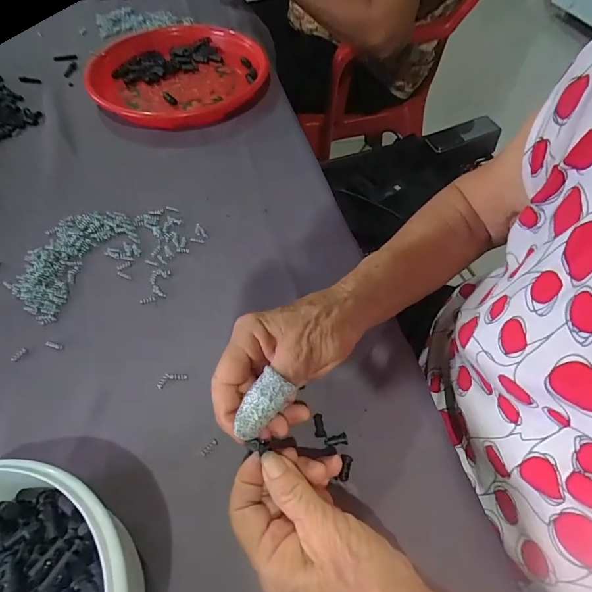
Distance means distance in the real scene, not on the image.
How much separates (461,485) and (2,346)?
39.0 cm

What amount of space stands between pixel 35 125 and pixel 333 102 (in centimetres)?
53.1

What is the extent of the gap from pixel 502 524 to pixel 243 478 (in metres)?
0.182

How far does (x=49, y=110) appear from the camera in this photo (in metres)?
0.518

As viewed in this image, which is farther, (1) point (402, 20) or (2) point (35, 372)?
(1) point (402, 20)

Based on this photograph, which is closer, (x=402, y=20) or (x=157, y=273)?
(x=157, y=273)

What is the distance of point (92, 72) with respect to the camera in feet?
1.765

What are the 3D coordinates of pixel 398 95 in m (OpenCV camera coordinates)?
(0.218, -0.428, 0.814)

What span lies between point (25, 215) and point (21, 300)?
0.409ft

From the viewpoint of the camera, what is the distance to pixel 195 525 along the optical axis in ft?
0.861

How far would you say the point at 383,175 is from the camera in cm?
65.1

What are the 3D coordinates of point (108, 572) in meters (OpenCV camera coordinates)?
(-0.093, 0.137, 0.188)

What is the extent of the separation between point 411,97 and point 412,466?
80.4cm

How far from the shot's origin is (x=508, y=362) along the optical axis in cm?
23.5

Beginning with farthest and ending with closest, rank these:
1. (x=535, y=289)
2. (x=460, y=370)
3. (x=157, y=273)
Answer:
(x=157, y=273) → (x=460, y=370) → (x=535, y=289)

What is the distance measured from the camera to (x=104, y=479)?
277 mm

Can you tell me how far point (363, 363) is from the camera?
327 millimetres

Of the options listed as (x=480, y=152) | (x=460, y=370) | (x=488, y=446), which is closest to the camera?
(x=488, y=446)

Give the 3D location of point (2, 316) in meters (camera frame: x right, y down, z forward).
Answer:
(-0.268, 0.018, 0.348)

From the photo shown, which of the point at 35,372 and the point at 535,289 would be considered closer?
the point at 535,289

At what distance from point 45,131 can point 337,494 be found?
562 millimetres

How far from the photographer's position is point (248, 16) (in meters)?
0.672

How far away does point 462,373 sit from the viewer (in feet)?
1.034
